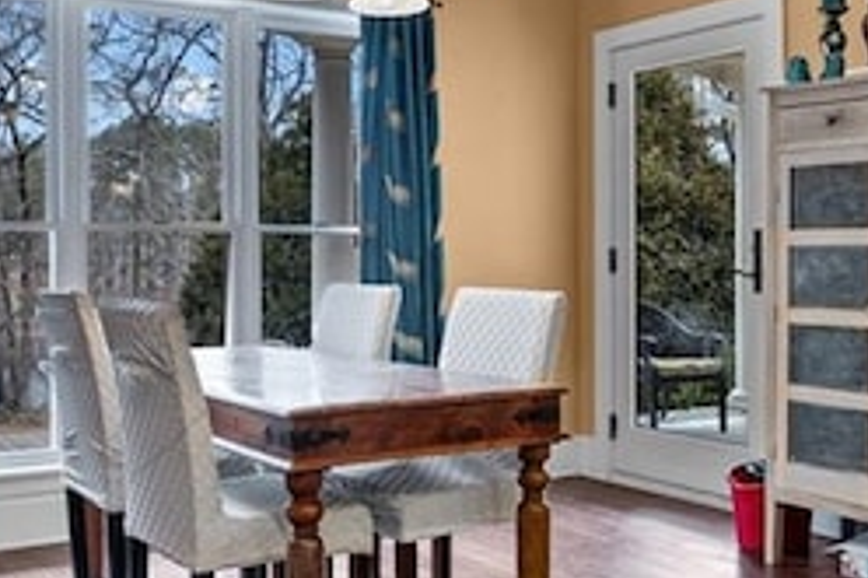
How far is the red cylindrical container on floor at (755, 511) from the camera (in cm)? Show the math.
Edges: (758, 462), (758, 560)
Physical size ≈ 35.8 cm
Size in pixels = 560 - 462 = 98 px
Focal length ≈ 1170 px
Depth = focal length · physical size / size in pixels = 1170 · 35.8 / 98 = 427.4 cm
